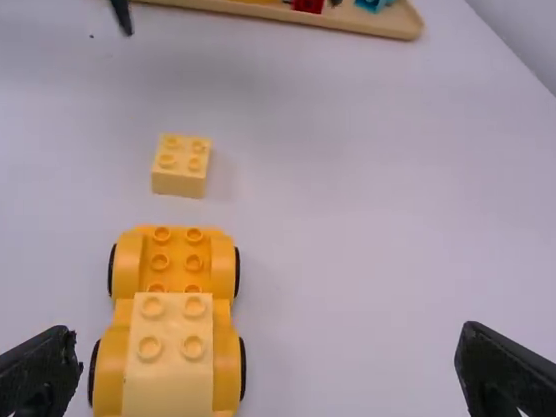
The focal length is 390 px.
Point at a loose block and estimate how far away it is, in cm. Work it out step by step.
Location: (181, 165)
Edge pixels: (176, 195), (184, 136)
Span in the image = sqrt((184 - 176)**2 + (195 - 136)**2) = 60 px
Physical span ~ 3.9 cm
Distance from the camera = focal length * physical span / span in the image = 390 * 3.9 / 60 = 25.4 cm
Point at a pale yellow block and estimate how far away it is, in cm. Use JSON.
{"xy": [168, 370], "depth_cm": 14.4}
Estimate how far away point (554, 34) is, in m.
0.46
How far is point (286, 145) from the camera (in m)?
0.30
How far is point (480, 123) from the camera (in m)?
0.37
